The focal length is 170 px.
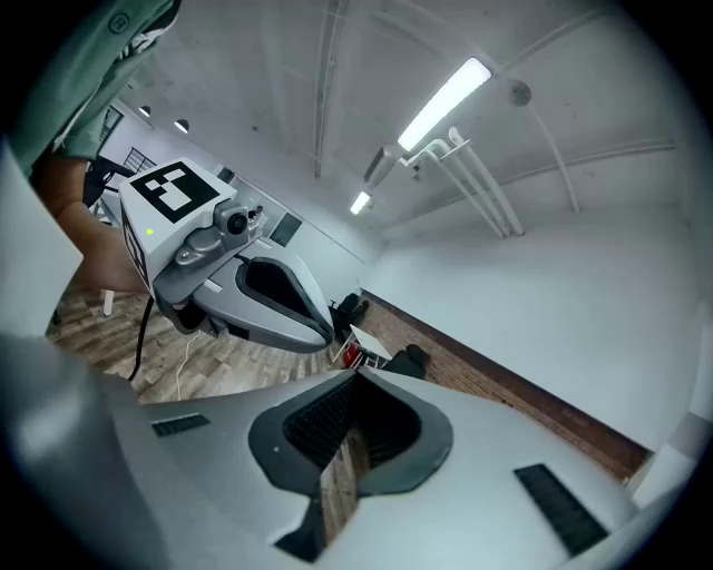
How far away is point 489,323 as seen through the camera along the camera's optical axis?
0.607 metres

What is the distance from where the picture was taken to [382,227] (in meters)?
3.103

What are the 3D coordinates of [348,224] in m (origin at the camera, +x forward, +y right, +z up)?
(3.067, -0.141, 1.101)

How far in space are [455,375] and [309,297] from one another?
837mm

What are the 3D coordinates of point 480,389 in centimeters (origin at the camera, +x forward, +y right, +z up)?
(49.8, 48.4, -41.3)

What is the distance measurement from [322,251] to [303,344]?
310.3cm

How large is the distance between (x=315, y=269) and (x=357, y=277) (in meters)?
0.789

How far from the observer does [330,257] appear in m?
3.103

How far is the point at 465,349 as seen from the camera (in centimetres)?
67.7

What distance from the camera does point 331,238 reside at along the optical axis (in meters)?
3.051

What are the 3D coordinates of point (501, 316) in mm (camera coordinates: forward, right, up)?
(558, 602, -141)

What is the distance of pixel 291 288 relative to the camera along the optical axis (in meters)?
0.126

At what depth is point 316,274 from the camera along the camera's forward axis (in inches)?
122.36

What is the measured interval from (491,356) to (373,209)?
3.037 metres

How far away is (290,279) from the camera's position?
12.7cm

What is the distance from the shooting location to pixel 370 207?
303.7cm
